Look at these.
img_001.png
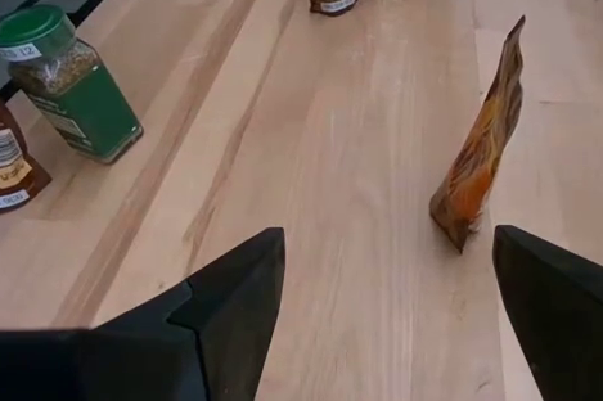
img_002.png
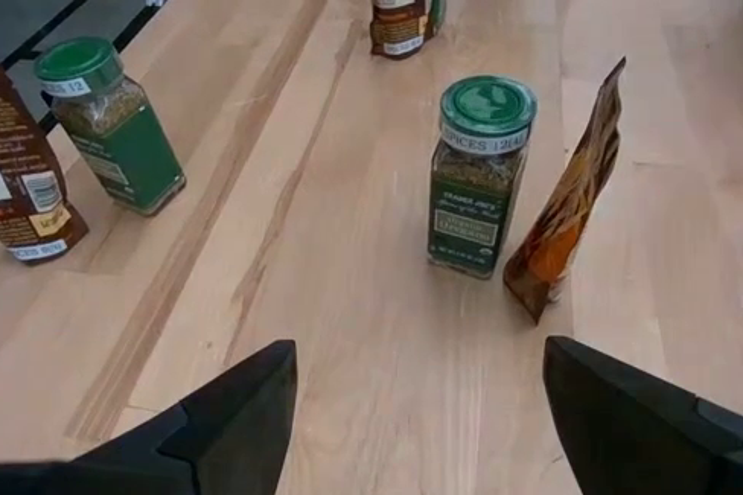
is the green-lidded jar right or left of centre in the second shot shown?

left

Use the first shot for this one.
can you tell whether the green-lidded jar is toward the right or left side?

left

